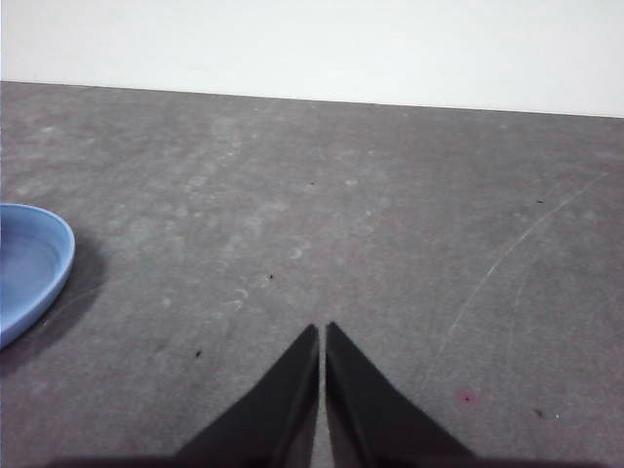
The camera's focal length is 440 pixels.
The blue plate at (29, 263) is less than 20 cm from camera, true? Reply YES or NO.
NO
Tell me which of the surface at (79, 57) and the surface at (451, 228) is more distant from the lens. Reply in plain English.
The more distant is the surface at (79, 57).
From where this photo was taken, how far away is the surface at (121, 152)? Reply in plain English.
Roughly 52.1 cm from the viewpoint.
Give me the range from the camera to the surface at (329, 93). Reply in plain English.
About 69.4 cm.
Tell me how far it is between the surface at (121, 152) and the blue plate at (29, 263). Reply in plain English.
Approximately 22.4 cm.
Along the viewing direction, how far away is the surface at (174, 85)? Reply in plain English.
That's 72.2 cm.
